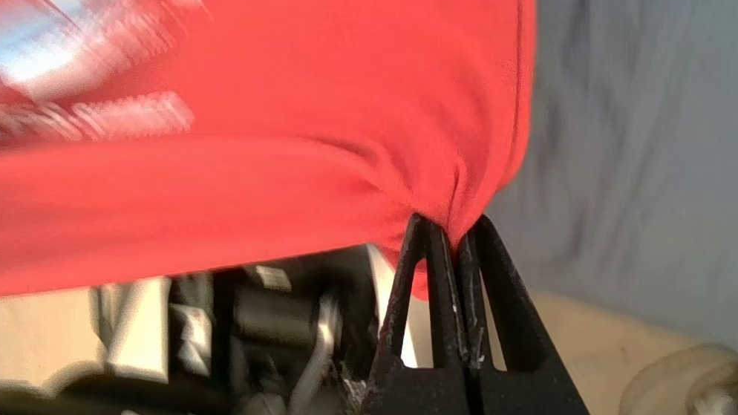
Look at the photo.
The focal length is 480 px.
The spot at 558,85 sits 0.236 meters from the camera.
By my estimate, the spot at 714,139 is 0.228 meters from the camera.
In camera coordinates, the spot at 605,351 has a depth of 0.821 meters.
